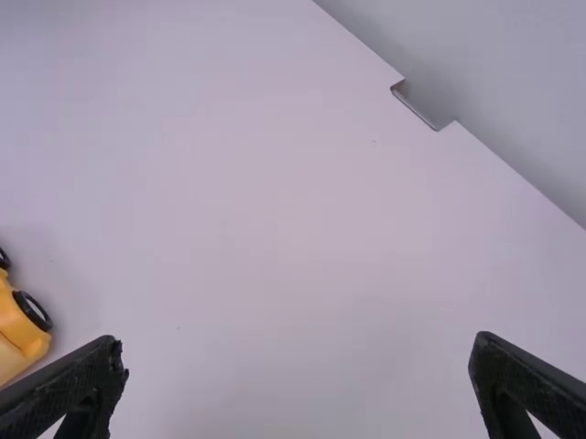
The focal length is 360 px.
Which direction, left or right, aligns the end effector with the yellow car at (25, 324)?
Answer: Left, judging by the image.
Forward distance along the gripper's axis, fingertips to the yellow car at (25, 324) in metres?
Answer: 0.074 metres more.
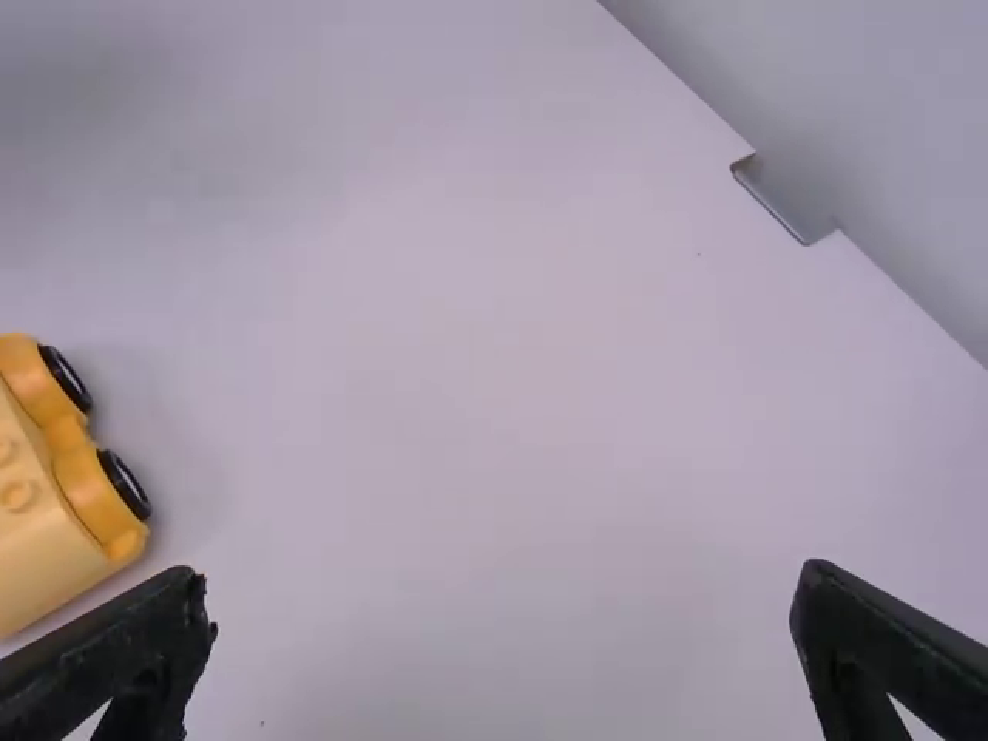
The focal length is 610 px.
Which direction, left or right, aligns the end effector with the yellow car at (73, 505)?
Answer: Left, judging by the image.
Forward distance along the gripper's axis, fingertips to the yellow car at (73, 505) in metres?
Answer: 0.078 metres more.
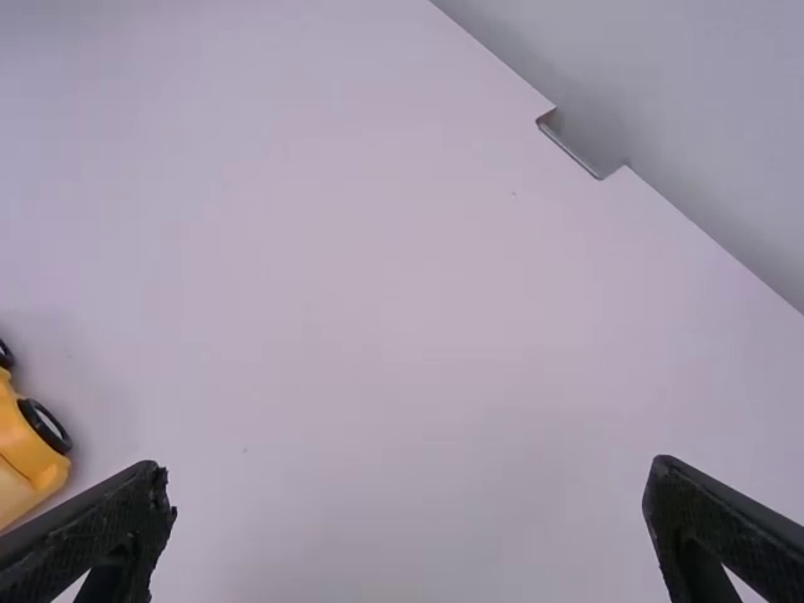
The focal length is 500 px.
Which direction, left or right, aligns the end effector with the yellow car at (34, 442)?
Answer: Left, judging by the image.
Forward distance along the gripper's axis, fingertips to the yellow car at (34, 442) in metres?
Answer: 0.074 metres more.
